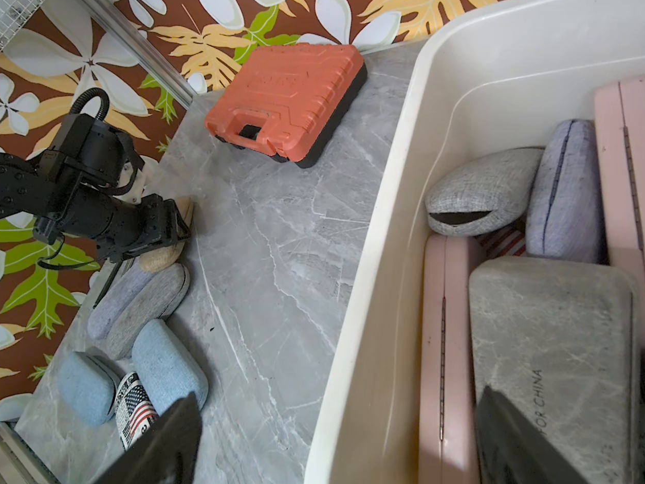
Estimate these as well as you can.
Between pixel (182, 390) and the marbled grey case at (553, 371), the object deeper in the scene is pixel (182, 390).
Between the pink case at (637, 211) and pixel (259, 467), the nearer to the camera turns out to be the pink case at (637, 211).
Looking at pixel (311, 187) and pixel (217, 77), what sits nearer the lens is pixel (311, 187).
